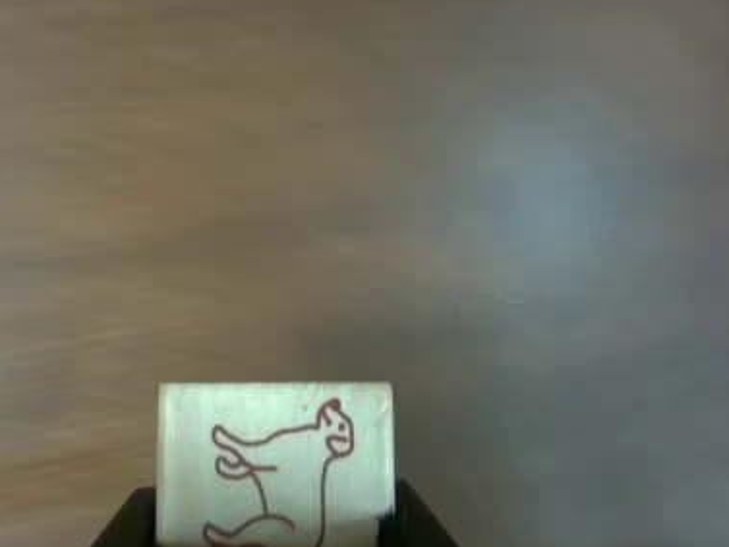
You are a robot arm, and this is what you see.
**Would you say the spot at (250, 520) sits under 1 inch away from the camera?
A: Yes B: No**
B: No

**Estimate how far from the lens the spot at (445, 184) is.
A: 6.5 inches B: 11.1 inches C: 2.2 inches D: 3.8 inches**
A: 6.5 inches

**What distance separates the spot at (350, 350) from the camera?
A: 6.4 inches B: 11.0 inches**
A: 6.4 inches

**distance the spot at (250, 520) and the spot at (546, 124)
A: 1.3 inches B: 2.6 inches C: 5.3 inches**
C: 5.3 inches

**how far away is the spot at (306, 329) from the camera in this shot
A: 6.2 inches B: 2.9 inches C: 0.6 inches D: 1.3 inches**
A: 6.2 inches

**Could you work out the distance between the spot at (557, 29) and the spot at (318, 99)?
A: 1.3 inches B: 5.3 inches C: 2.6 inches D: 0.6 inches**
C: 2.6 inches

